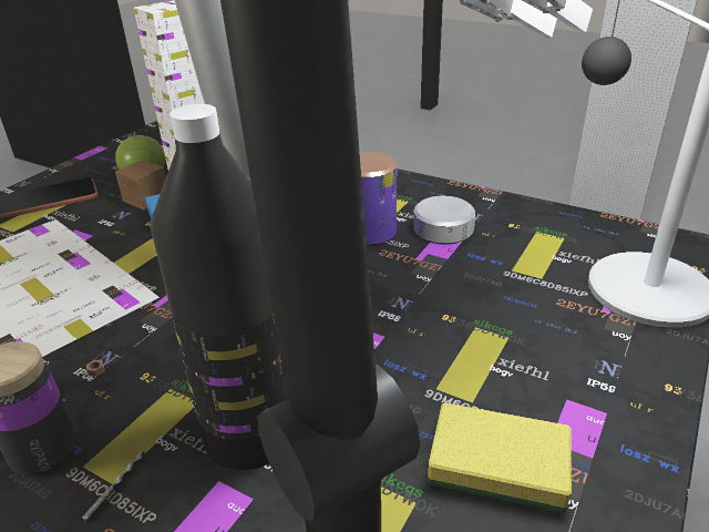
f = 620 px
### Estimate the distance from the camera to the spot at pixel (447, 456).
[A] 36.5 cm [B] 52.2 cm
B

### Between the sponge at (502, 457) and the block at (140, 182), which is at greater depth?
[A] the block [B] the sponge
A

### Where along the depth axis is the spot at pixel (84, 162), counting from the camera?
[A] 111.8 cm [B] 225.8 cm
A

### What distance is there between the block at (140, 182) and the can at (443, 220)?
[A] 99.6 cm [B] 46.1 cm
B

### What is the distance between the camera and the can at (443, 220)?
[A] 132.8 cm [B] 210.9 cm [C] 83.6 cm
C

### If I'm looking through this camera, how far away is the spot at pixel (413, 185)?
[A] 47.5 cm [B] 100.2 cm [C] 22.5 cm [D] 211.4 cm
B

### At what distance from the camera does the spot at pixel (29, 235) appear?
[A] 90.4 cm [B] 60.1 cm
A

